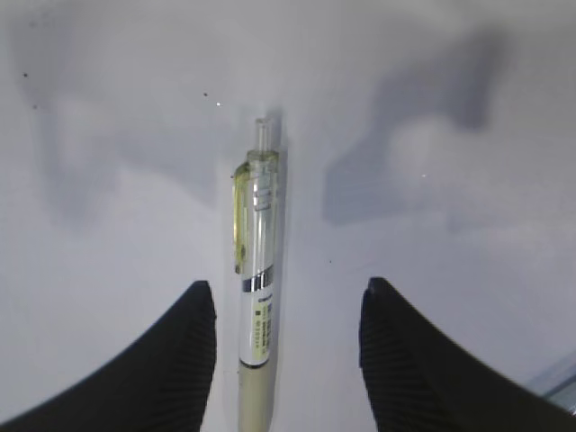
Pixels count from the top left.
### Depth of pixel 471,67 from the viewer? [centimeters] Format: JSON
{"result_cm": 13.7}

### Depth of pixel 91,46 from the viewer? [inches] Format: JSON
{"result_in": 5.8}

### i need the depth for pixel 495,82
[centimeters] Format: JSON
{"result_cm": 13.7}

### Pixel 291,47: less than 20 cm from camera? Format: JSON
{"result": true}

